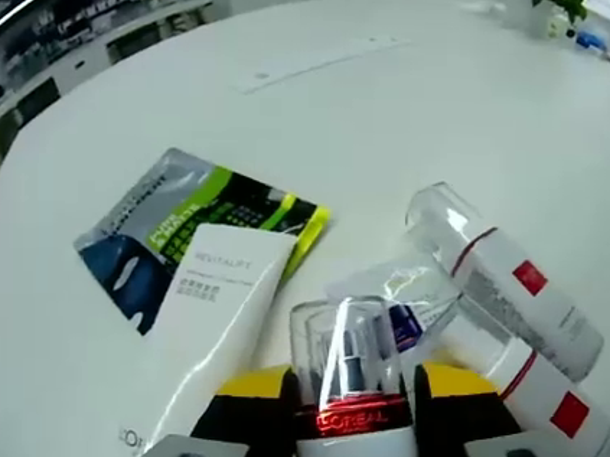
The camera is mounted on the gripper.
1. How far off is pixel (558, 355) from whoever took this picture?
Pixel (558, 355) sits about 8.2 centimeters away.
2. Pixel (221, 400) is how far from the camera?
About 8.2 centimeters from the camera.
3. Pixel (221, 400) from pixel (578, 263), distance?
The distance is about 20.4 centimeters.
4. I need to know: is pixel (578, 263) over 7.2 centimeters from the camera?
Yes
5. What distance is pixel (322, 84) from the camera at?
Its depth is about 30.0 centimeters.
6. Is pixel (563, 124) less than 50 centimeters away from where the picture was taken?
Yes
